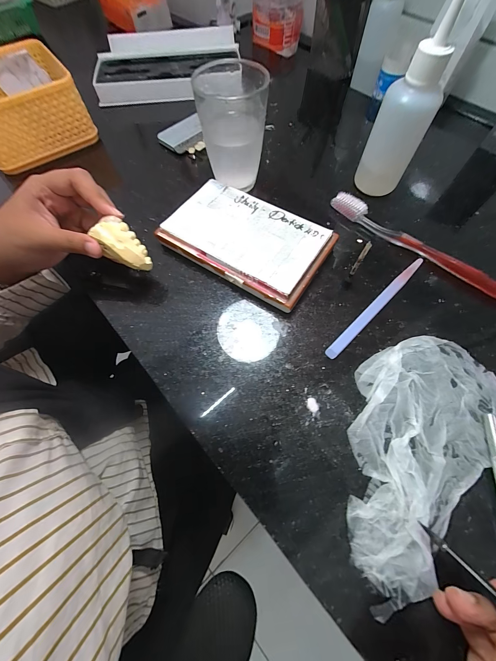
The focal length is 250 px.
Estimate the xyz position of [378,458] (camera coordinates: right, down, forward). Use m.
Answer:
(0.091, 0.090, 0.177)

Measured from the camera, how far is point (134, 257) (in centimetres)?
20.9

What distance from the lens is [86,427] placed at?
29.4cm

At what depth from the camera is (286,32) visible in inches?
17.06

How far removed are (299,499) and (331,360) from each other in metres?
0.103

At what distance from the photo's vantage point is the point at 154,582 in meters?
0.314

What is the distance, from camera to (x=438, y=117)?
386 mm

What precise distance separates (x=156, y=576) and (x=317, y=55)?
2.693 ft

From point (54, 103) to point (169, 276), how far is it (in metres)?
0.250

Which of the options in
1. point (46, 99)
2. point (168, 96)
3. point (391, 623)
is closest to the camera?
point (391, 623)

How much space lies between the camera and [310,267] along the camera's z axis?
224mm

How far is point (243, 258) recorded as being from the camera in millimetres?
227

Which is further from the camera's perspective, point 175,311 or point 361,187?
point 361,187

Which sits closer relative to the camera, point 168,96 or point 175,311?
point 175,311

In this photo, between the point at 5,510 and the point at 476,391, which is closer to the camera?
the point at 5,510

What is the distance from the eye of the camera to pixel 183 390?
7.91 inches

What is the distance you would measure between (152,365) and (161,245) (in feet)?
0.418

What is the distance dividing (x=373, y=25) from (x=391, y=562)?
1.846 feet

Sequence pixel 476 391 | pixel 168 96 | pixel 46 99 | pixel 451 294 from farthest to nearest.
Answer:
pixel 168 96 > pixel 46 99 > pixel 451 294 > pixel 476 391

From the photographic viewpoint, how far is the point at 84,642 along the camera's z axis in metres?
0.141

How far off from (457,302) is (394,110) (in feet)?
0.587

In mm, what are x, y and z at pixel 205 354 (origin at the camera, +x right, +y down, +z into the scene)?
(-36, 20, 214)

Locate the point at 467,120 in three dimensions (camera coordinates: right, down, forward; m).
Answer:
(0.336, -0.322, 0.388)
